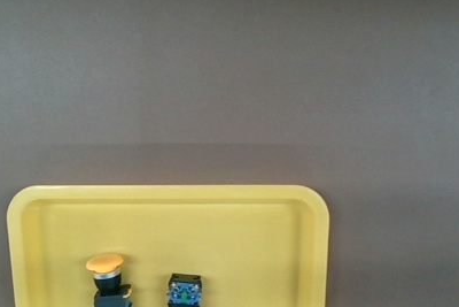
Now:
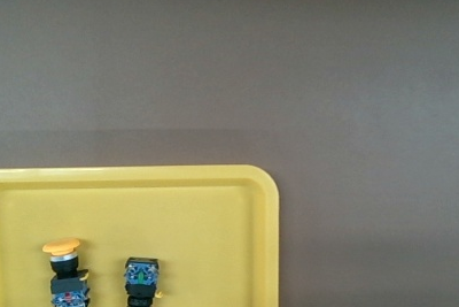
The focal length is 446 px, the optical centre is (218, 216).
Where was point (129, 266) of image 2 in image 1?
[172, 284]
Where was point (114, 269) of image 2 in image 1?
[156, 285]
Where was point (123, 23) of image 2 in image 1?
[170, 31]
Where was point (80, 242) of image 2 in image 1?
[124, 258]
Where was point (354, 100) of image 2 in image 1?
[414, 114]
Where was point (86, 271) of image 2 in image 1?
[129, 287]
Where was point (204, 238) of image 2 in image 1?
[250, 256]
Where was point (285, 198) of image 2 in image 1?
[335, 216]
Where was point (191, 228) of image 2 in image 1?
[236, 245]
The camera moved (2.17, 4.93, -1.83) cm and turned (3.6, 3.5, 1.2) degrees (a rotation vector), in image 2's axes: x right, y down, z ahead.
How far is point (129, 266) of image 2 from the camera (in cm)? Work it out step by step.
Match in image 1: (172, 284)
Lens distortion: small
With the camera's turn undone = (172, 284) rotated by (-3.6, -3.5, -1.2) degrees = (145, 315)
Shift in y = 315 - 266 = 49 px
Pixels from centre = 315 - 216 = 99 px
Depth = (focal length × move down - pixels from centre × move ahead) / shift = (446 × 4.93 - 99 × (-1.83)) / 49 = (2198.78 - (-181.17)) / 49 = 2379.95 / 49 = 48.6 cm
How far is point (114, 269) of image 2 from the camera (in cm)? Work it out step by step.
Match in image 1: (156, 285)
Lens distortion: small
With the camera's turn undone = (156, 285) rotated by (-3.6, -3.5, -1.2) degrees = (129, 317)
Shift in y = 317 - 269 = 48 px
Pixels from centre = 317 - 216 = 101 px
Depth = (focal length × move down - pixels from centre × move ahead) / shift = (446 × 4.93 - 101 × (-1.83)) / 48 = (2198.78 - (-184.83)) / 48 = 2383.61 / 48 = 49.7 cm
